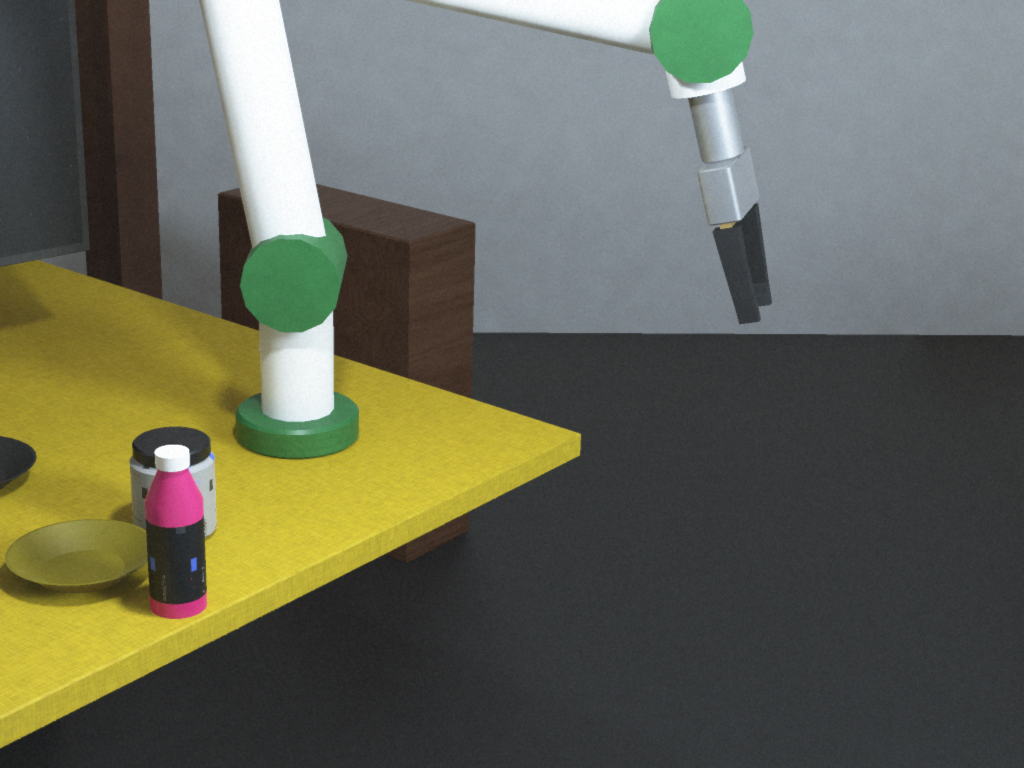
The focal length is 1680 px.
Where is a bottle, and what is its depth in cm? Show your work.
Location: (175, 537)
Edge pixels: (171, 445), (178, 618)
Size in the image = √((178 − 171)² + (618 − 445)²) = 173 px
Real size ≈ 16.0 cm
Depth = focal length × real size / size in the image = 1680 × 16.0 / 173 = 155.4 cm
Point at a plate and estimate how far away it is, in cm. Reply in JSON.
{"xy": [79, 554], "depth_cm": 162.6}
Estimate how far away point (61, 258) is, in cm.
450.1
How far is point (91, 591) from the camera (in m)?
1.564
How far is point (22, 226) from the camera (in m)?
2.002
